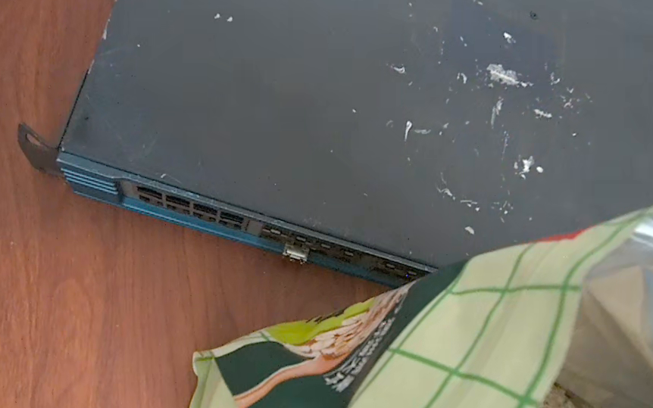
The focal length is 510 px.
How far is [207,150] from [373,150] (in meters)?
0.089

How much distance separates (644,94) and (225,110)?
0.949 ft

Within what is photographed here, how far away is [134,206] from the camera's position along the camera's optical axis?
0.941 ft

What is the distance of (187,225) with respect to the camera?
0.962 feet

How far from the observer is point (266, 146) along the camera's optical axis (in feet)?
0.903

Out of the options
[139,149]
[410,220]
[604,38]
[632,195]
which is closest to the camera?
[139,149]

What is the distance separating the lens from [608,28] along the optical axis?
0.364 m

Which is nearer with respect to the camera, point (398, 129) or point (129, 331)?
point (129, 331)

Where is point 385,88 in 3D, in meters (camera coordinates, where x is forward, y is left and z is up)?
(0.303, -0.035, 0.061)

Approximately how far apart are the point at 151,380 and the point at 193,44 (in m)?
0.166

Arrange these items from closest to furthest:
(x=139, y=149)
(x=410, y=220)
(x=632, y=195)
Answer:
(x=139, y=149), (x=410, y=220), (x=632, y=195)

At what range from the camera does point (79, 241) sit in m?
0.280

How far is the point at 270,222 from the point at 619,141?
242mm

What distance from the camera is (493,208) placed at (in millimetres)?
297

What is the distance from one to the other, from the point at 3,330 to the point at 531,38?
1.138 ft

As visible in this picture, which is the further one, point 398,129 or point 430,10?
point 430,10

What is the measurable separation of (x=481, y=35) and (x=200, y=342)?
0.246m

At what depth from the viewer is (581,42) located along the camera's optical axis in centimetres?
35.3

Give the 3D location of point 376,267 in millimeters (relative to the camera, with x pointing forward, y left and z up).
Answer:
(294, -30, -36)

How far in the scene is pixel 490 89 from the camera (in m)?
0.322

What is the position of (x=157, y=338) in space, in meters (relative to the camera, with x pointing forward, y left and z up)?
(0.274, 0.089, -0.068)

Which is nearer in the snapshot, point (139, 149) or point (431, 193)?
point (139, 149)

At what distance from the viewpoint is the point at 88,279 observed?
0.275m
